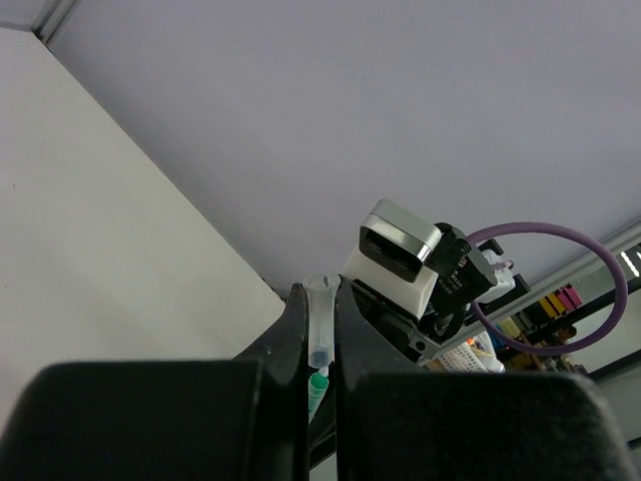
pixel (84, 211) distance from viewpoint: 557 millimetres.
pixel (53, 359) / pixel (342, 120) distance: 580 millimetres.
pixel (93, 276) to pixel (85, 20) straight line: 553 millimetres.
